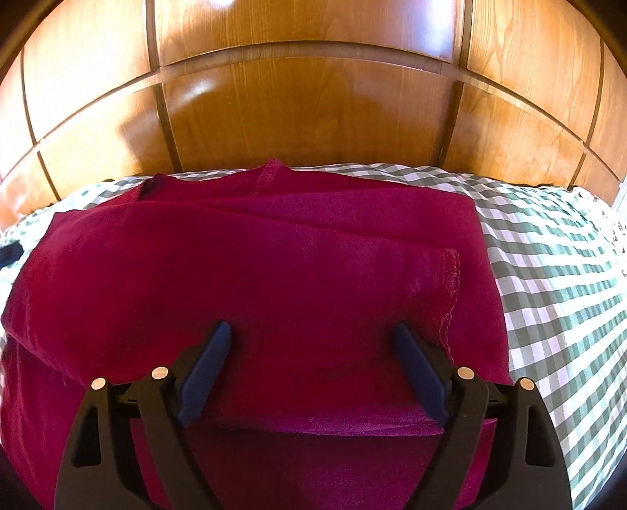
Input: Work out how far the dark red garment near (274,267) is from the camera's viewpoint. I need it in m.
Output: 0.119
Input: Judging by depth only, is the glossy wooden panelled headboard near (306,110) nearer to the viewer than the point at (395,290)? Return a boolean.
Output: False
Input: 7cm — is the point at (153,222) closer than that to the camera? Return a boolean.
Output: False
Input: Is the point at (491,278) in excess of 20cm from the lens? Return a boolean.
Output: False
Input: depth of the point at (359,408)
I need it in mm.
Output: 82
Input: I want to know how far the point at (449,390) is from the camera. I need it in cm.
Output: 6.0
